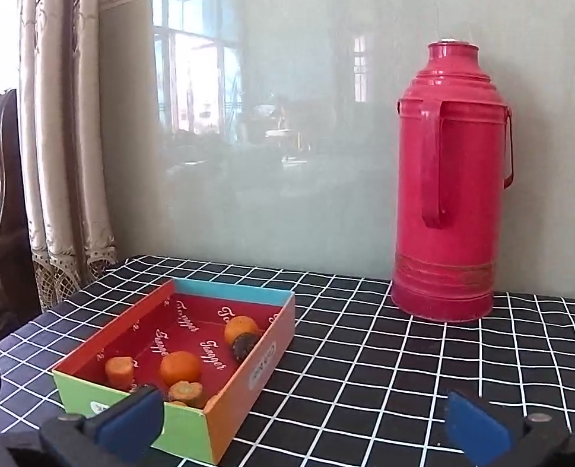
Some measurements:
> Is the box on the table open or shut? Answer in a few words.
It is open
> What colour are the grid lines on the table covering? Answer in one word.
White
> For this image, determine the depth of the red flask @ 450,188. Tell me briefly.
The camera is separated from the red flask @ 450,188 by 0.508 metres.
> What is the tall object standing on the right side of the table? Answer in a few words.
A thermos flask
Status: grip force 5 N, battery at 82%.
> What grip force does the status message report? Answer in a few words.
5 N
